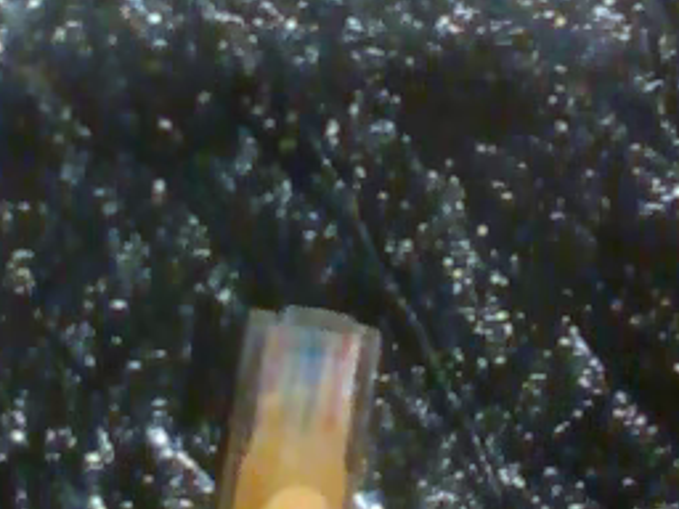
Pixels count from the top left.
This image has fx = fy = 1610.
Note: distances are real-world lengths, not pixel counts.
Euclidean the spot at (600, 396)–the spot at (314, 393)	2.8 cm
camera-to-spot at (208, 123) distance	13.8 cm
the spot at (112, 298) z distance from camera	14.0 cm
